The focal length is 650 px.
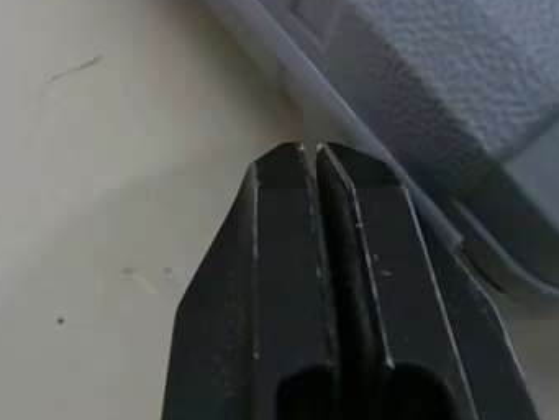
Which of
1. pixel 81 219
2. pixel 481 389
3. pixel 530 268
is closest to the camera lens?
pixel 481 389

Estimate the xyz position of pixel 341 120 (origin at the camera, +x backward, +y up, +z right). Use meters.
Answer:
(-0.094, 0.013, 0.009)

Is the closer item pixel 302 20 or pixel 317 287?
pixel 317 287

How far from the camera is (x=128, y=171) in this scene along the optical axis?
107 millimetres

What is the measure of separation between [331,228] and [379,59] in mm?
22

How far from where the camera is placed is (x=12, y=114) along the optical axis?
0.366ft

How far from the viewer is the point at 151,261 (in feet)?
0.341

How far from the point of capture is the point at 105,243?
0.106m

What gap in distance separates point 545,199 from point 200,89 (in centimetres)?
6.0

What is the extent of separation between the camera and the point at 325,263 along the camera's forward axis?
0.211 feet

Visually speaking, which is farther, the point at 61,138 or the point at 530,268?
the point at 61,138

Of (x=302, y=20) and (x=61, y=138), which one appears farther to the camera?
(x=61, y=138)

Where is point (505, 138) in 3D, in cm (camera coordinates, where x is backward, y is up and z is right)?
(-7.0, 0.8, 2.5)

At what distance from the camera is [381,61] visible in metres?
0.077

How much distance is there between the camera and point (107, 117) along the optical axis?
110mm

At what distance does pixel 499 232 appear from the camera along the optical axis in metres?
0.077

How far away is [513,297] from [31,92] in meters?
0.086

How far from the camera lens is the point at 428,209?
82 mm

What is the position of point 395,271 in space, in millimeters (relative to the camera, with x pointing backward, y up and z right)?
(-65, -6, 12)

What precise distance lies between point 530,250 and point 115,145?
0.068 meters

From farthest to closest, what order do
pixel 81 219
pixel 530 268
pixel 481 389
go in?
pixel 81 219, pixel 530 268, pixel 481 389

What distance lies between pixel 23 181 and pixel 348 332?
6.9 centimetres

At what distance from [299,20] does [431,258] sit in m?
0.040
